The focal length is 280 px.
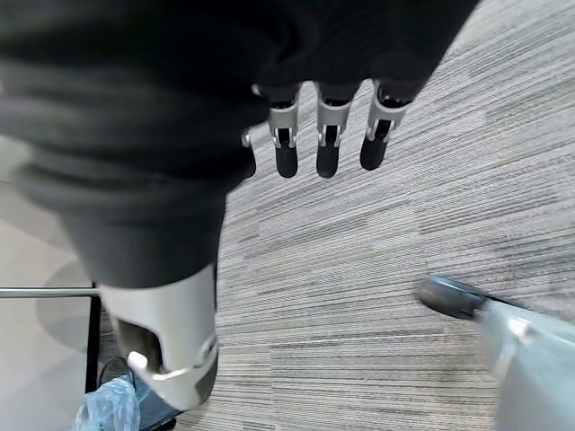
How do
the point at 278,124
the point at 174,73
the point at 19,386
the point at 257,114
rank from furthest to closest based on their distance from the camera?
the point at 19,386 → the point at 278,124 → the point at 257,114 → the point at 174,73

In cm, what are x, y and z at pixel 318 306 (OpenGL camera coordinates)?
(11.0, -19.0, -68.9)

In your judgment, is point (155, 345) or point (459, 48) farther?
point (459, 48)

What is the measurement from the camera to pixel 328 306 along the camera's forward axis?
675 mm

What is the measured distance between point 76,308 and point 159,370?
5.090ft

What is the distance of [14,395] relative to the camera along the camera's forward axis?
3.493 feet

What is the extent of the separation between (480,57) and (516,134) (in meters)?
0.182

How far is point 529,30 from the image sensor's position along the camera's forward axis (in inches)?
20.29

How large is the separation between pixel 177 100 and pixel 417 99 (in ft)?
2.350

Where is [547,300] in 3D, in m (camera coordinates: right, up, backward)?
(0.453, -0.117, -0.457)

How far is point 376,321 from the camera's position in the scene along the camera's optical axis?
23.89 inches

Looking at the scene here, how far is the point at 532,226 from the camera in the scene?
0.482 metres

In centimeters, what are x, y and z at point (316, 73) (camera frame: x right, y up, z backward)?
(1.0, 3.7, -6.6)

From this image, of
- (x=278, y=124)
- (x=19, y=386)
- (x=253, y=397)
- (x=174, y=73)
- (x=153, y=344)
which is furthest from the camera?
(x=19, y=386)

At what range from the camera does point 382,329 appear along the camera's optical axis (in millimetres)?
598

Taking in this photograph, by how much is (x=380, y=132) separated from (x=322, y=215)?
56.2cm

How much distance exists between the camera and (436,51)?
0.067 m

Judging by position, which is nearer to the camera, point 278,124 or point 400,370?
point 278,124

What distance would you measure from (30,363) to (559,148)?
176.7cm

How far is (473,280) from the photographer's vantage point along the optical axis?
0.520 meters

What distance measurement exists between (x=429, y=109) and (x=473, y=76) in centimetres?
9.5

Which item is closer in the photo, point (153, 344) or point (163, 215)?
point (163, 215)

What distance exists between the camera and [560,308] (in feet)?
1.466
